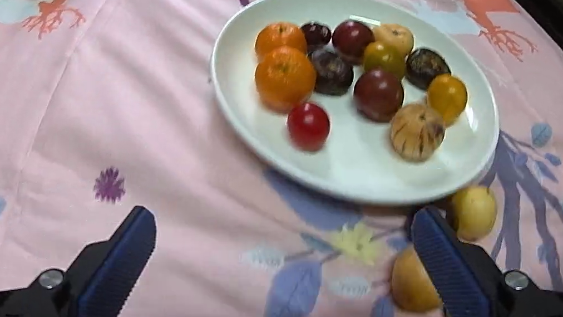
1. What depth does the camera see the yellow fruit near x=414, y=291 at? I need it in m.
Approx. 0.163m.
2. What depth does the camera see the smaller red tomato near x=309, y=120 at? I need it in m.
Approx. 0.235m.
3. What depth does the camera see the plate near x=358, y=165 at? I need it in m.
Approx. 0.244m.
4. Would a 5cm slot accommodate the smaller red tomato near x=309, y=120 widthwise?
Yes.
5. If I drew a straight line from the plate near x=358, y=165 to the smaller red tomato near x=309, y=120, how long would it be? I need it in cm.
Approx. 5.1cm.
